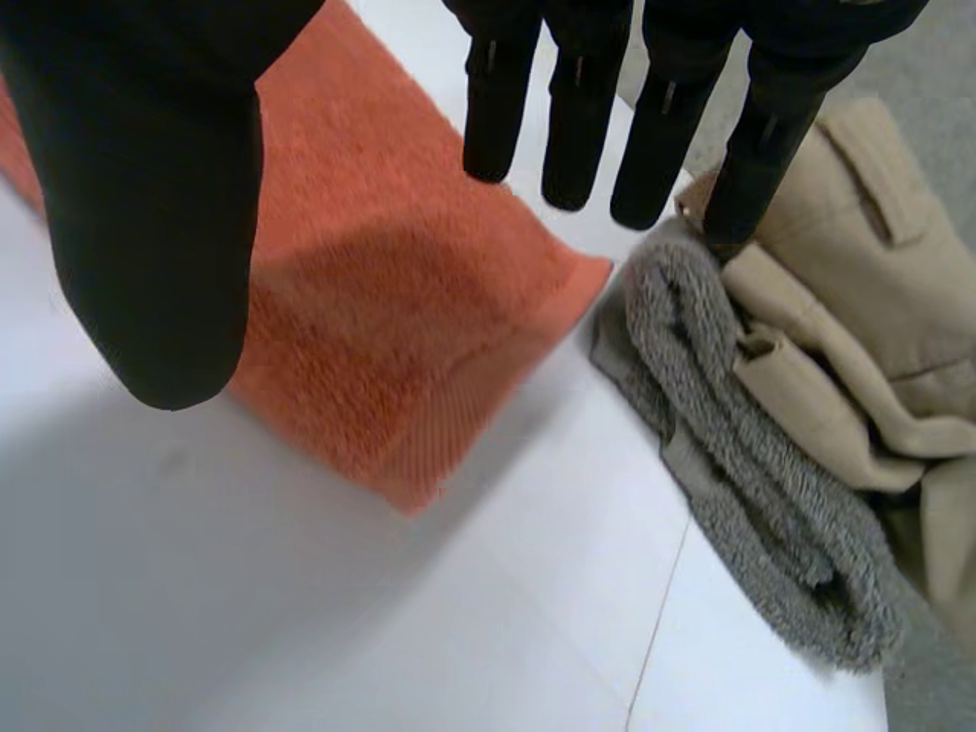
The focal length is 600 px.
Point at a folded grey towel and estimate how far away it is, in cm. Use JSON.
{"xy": [749, 456], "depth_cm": 23.2}
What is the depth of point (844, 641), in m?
0.231
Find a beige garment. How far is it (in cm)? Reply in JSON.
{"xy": [854, 307], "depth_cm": 20.8}
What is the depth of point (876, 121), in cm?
20.7
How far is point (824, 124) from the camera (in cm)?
20.6
